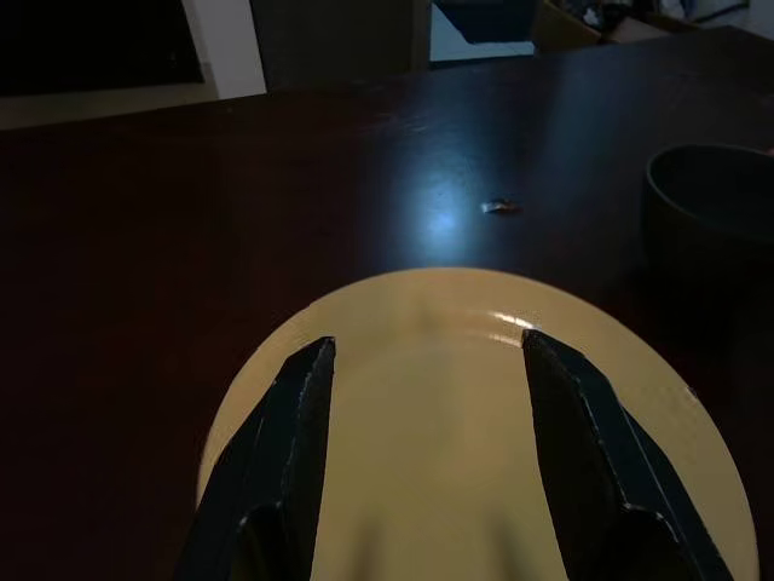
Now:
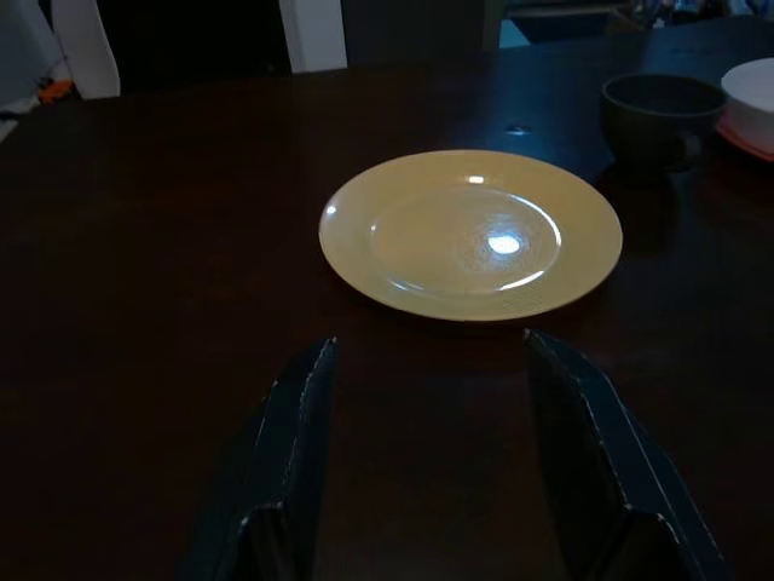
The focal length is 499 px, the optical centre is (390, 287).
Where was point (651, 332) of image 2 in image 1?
out of view
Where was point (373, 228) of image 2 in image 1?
hidden
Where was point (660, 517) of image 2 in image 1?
on the gripper
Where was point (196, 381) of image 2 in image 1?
out of view
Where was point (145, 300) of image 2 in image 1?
out of view
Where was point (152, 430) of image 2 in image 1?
out of view
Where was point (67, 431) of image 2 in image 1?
out of view
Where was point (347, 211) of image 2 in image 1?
hidden
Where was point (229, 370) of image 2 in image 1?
out of view
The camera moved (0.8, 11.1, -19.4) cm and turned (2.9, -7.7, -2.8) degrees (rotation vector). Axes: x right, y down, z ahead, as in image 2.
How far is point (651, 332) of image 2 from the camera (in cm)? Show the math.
In image 1: out of view, so can't triangulate
Estimated depth ≈ 29.4 cm
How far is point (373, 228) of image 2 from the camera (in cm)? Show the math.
In image 1: hidden, so can't triangulate
Estimated depth ≈ 36.9 cm
